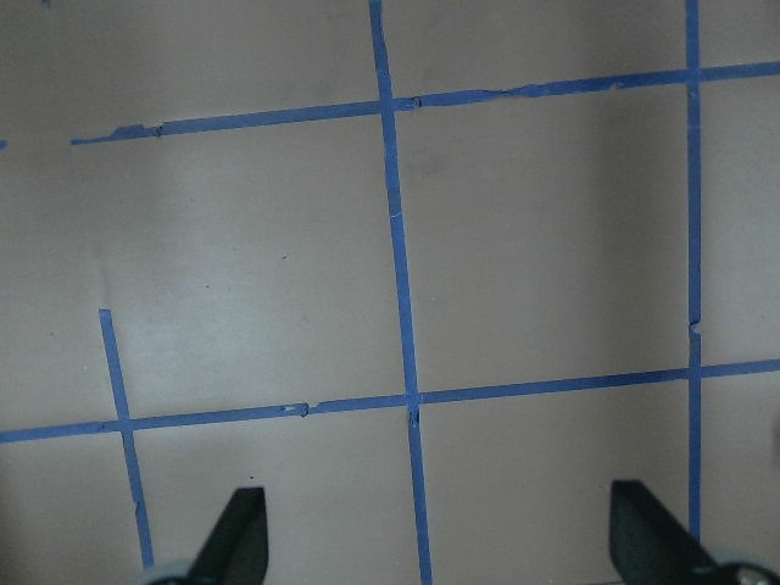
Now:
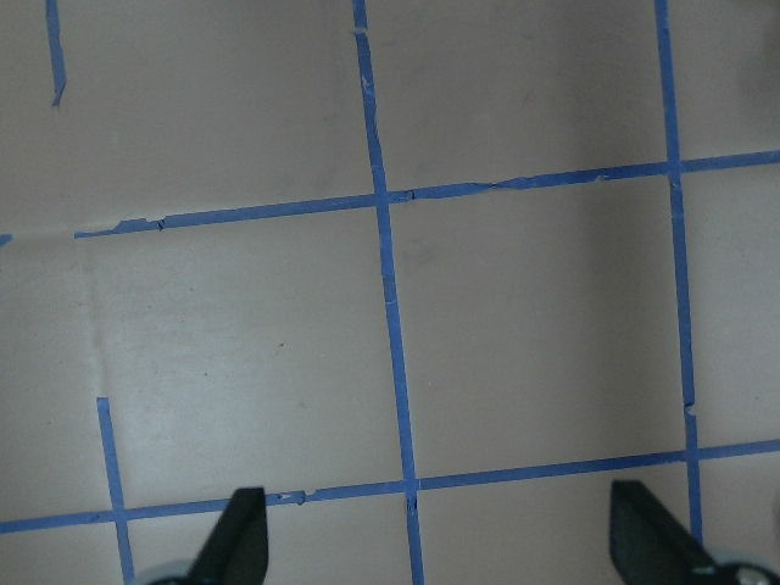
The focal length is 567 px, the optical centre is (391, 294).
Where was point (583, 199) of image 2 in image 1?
[596, 108]
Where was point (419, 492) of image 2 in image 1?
[421, 406]
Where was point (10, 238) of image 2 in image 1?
[5, 144]
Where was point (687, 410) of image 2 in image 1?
[692, 328]
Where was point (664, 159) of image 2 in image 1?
[683, 66]
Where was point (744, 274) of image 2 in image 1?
[758, 190]
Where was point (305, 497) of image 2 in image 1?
[308, 410]
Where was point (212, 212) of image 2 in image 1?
[211, 118]
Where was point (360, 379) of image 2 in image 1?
[363, 293]
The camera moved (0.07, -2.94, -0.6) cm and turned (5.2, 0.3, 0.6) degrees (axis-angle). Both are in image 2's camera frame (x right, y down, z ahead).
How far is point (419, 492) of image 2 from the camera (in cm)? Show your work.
Same point in image 1: (421, 406)
Lens distortion: small
Without the rotation = (421, 406) rotated by (-5.2, -0.3, -0.6) degrees = (420, 460)
Parallax in y = 460 - 492 = -32 px
Pixels from centre = 460 - 294 = 166 px
Depth = (focal length * move down - pixels from centre * move ahead) / parallax = (567 * (-2.94) - 166 * (-0.6)) / (-32) = (-1666.98 - (-99.6)) / (-32) = -1567.38 / (-32) = 49.0 cm
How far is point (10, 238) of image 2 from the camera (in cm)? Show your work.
Same point in image 1: (5, 144)
Lens distortion: small
Without the rotation = (5, 144) rotated by (-5.2, -0.3, -0.6) degrees = (7, 201)
Parallax in y = 201 - 238 = -37 px
Pixels from centre = 201 - 294 = -93 px
Depth = (focal length * move down - pixels from centre * move ahead) / parallax = (567 * (-2.94) - (-93) * (-0.6)) / (-37) = (-1666.98 - 55.8) / (-37) = -1722.78 / (-37) = 46.6 cm
